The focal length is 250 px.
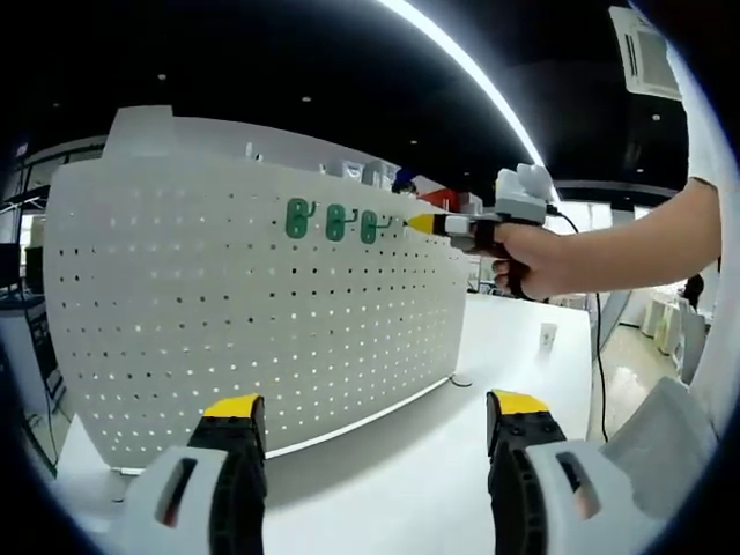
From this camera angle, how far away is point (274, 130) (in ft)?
7.836

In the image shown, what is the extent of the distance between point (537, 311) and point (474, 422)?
4.175 feet

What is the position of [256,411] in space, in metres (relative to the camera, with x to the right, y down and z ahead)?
(-0.052, 0.056, 0.088)

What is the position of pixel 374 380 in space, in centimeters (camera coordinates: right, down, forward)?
(0.0, 15.7, 36.9)

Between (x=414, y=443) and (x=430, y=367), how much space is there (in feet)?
0.590

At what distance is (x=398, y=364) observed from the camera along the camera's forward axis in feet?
1.319

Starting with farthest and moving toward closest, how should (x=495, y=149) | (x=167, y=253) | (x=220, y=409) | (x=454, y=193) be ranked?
(x=454, y=193)
(x=495, y=149)
(x=167, y=253)
(x=220, y=409)

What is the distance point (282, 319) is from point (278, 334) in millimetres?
18

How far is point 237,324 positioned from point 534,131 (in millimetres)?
3837

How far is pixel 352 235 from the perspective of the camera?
30.7 centimetres

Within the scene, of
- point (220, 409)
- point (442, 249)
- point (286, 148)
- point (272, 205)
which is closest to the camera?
point (220, 409)

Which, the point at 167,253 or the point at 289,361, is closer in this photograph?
the point at 167,253

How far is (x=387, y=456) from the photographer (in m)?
0.290

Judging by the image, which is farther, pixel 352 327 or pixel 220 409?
pixel 352 327

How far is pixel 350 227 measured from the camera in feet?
0.998

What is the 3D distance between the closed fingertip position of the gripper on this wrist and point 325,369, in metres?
0.202

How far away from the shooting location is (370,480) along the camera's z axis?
0.240 m

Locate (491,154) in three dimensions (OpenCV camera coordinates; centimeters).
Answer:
(191.3, -208.3, 323.6)

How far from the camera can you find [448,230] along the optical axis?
0.899 ft

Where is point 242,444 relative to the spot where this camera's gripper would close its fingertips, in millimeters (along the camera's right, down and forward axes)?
(-43, 6, -62)

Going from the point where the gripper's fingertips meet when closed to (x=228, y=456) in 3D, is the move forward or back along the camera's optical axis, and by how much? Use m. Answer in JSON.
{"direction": "back", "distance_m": 0.071}

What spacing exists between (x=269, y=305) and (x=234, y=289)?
0.045m

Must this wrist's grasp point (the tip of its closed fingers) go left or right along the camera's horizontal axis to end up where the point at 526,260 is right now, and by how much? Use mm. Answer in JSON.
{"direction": "right", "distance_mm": 171}

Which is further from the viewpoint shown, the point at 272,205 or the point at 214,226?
the point at 272,205

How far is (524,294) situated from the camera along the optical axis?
10.14 inches

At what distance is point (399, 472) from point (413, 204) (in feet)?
1.317

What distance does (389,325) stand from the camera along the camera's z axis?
1.222 feet
